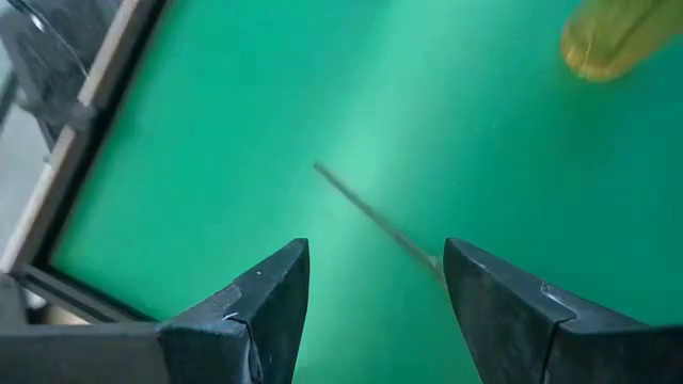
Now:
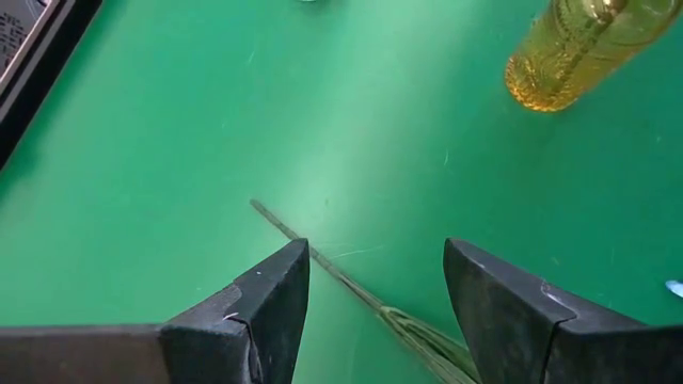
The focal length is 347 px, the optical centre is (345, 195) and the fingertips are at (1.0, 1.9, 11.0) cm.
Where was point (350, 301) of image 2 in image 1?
[401, 251]
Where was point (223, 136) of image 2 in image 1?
[288, 105]
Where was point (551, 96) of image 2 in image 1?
[604, 65]
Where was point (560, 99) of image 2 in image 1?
[614, 68]
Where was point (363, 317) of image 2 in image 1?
[413, 265]
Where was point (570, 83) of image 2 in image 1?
[624, 52]
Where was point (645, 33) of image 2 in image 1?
out of view
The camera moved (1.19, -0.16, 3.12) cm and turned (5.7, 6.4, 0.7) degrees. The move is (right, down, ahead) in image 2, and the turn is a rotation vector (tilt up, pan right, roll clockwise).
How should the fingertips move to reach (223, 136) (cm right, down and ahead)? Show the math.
Same point in image 1: (288, 105)
Lens distortion: small
Corrected for the turn = (288, 105) rotated by (-5.7, -6.4, -0.7) degrees = (248, 140)
Disparity in x = 248 − 223 = 25 px
Pixels from centre = 248 − 345 = -97 px
Depth = (focal length × move right − pixels from centre × move ahead) ÷ disparity = (347 × 1.19 − (-97) × 3.12) ÷ 25 = (412.93 − (-302.64)) ÷ 25 = 715.57 ÷ 25 = 28.6 cm
Right of the camera = (x − centre x) × depth ÷ focal length = (223 − 345) × 28.6 ÷ 347 = -10.1 cm
Down from the camera = (y − centre y) × depth ÷ focal length = (136 − 195) × 28.6 ÷ 347 = -4.9 cm
From the fingertips = (right, down, depth) − fingertips = (-10.1, -4.9, 28.6) − (1.0, 1.9, 11.0) = (-11.1, -6.8, 17.6) cm
If I closed now, would that point be between the fingertips? no
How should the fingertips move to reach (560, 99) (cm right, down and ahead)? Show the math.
Same point in image 1: (614, 68)
Lens distortion: small, but there's too little parallax to triangulate reliably
Estimated depth ≈ 25.6 cm
Right of the camera ≈ 16.1 cm
Down from the camera ≈ -7.1 cm
From the fingertips = (right, down, depth) − fingertips = (16.1, -7.1, 25.6) − (1.0, 1.9, 11.0) = (15.1, -9.0, 14.6) cm
If I closed now, would that point be between the fingertips? no
